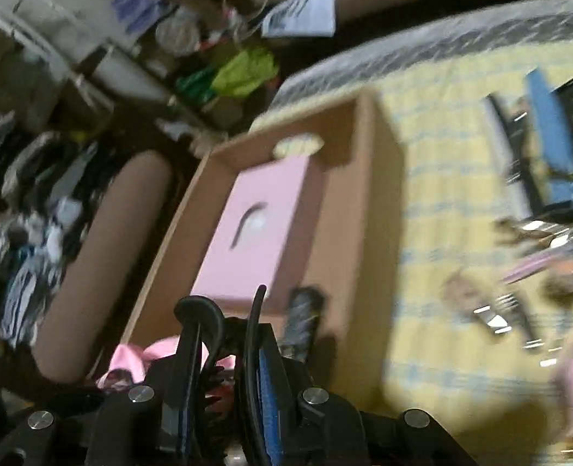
the surface at x=197, y=121 distance from the surface at x=341, y=337: 1298 millimeters
deeper object, the surface at x=255, y=41 vs the surface at x=144, y=298: The surface at x=255, y=41
dist the surface at x=375, y=410 to the surface at x=211, y=189: 305 millimeters
